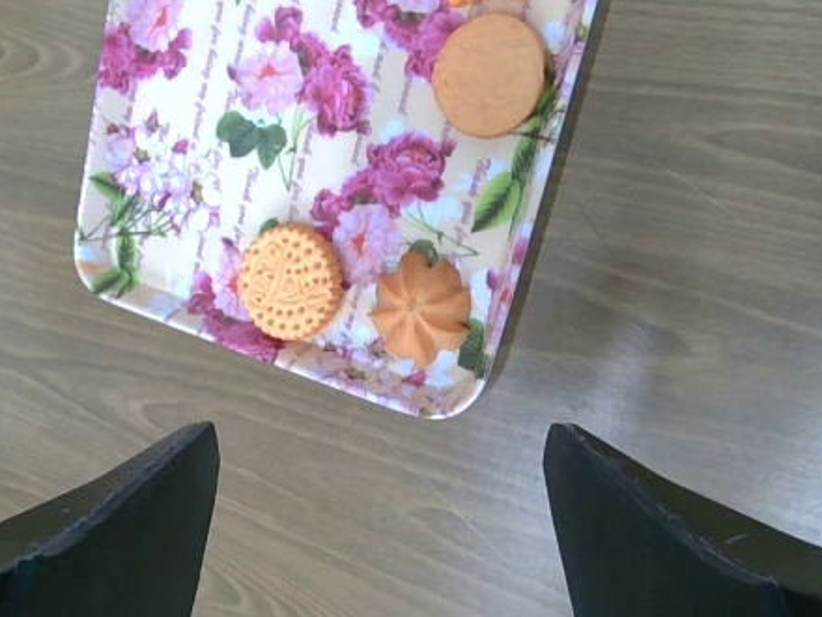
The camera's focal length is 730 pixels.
Which way should I slide the crop box to centre the flowered tray at (279, 32), left or right?
Answer: left
For a narrow frame that holds only half the photo, left or right, which half should go in so the part of the flowered tray at (279, 32) is included?
Answer: left
